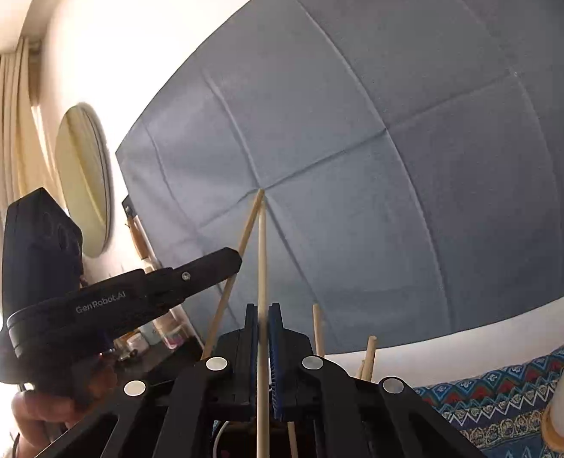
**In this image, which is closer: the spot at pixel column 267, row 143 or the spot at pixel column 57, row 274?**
spot at pixel column 57, row 274

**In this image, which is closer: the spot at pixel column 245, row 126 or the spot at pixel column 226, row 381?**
spot at pixel column 226, row 381

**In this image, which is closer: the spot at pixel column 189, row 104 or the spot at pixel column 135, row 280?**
spot at pixel column 135, row 280

